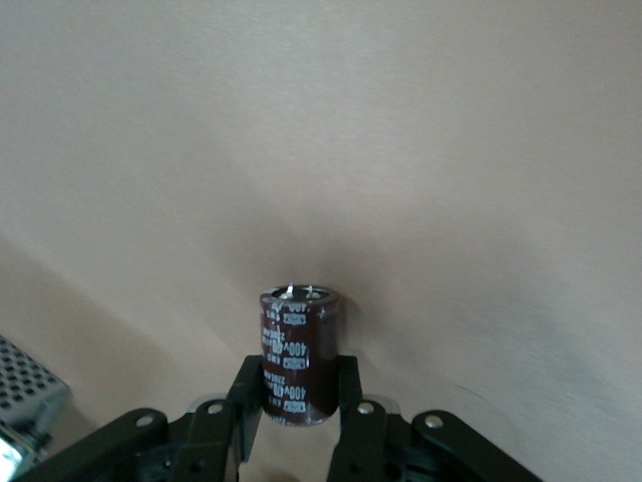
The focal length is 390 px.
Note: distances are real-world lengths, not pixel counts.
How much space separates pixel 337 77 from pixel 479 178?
0.07 metres

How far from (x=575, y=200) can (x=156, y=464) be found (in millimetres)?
170

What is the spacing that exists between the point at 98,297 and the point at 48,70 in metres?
0.11

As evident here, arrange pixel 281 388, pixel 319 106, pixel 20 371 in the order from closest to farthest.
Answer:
pixel 281 388, pixel 319 106, pixel 20 371

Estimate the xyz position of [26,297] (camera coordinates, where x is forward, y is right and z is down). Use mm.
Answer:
(191, -147, 26)

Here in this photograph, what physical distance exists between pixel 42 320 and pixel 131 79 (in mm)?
125

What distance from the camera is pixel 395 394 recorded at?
6.74 inches

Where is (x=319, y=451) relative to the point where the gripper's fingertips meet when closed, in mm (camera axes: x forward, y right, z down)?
(16, 8, 34)

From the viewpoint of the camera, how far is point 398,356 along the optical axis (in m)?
0.17

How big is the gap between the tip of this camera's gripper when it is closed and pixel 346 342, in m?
0.03

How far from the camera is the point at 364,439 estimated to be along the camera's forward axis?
0.10m

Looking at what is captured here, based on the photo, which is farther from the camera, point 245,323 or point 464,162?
point 245,323

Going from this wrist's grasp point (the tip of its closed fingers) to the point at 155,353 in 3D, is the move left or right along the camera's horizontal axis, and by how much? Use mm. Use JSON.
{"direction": "left", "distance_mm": 70}

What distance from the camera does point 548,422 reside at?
0.16 m

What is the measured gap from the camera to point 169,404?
187 mm

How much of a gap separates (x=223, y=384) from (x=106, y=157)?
117 millimetres

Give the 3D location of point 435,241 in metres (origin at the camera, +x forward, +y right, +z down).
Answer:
(0.161, 0.046, -0.002)

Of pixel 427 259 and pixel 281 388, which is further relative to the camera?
pixel 427 259

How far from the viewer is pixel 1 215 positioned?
187 millimetres

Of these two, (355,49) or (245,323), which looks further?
(245,323)

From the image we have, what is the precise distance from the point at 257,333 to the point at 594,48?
0.580ft

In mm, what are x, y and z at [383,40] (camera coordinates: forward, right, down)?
(154, 24, -81)

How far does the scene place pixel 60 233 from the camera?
0.603ft

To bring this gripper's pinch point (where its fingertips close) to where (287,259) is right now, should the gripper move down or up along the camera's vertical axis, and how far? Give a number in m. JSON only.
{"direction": "up", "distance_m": 0.056}

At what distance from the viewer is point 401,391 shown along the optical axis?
0.560 feet

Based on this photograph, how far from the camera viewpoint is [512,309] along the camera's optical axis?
0.16m

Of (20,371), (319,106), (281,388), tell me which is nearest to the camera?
(281,388)
